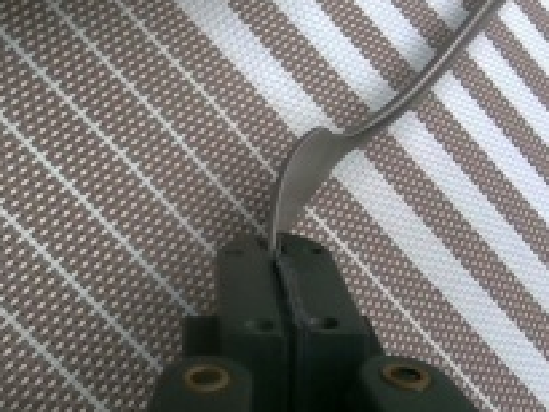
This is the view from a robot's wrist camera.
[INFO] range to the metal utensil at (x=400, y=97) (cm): 15.7
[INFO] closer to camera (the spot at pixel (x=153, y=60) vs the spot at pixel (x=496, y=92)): spot at pixel (x=153, y=60)
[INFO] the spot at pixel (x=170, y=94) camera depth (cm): 12.6
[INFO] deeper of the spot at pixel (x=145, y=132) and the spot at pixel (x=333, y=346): spot at pixel (x=145, y=132)
